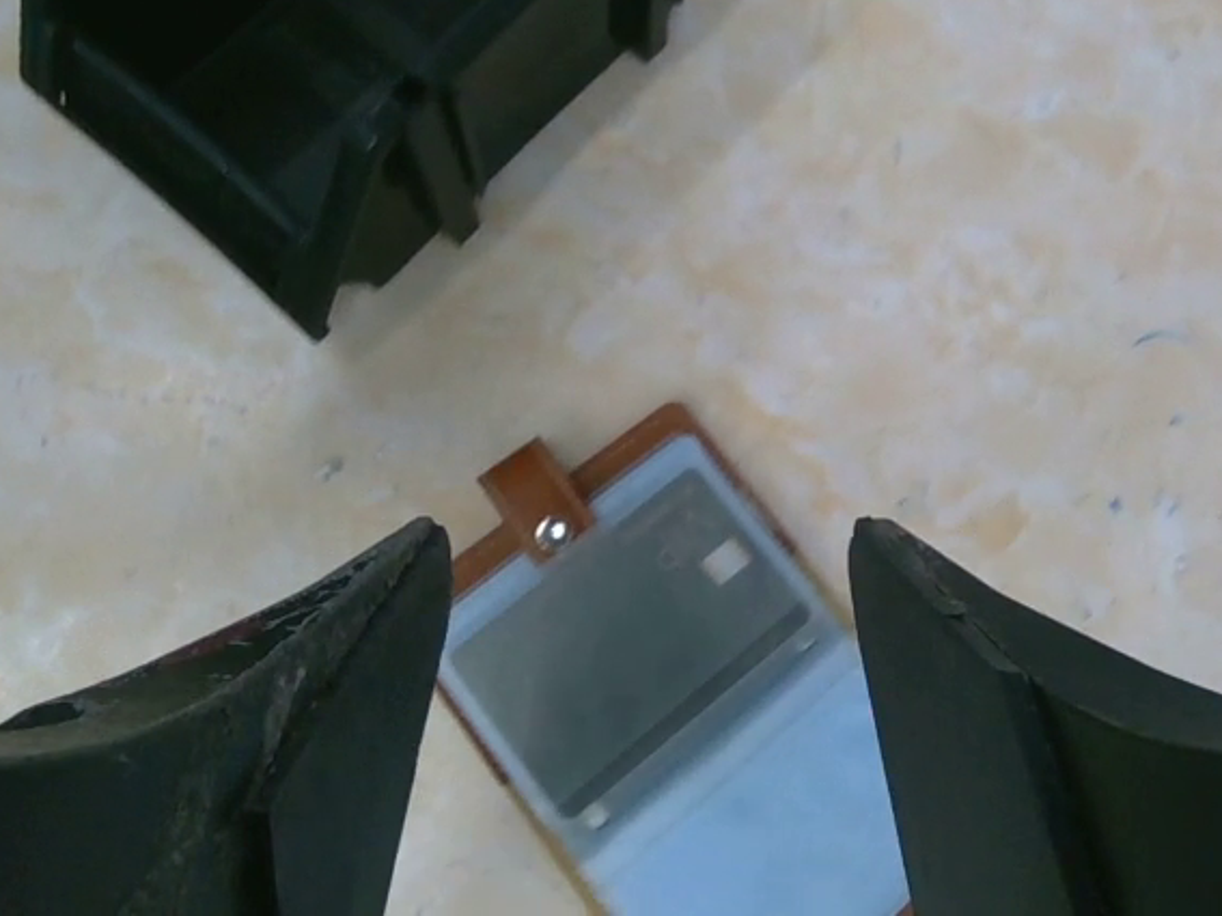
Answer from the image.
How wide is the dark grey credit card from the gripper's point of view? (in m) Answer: 0.056
